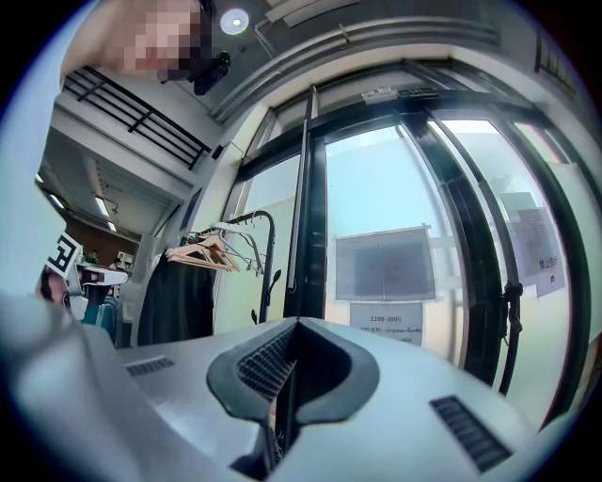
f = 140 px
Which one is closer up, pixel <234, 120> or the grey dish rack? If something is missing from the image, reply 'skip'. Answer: skip
Find a rack and give the pixel. If something is missing from the image, reply 'skip'. Answer: <268, 265>
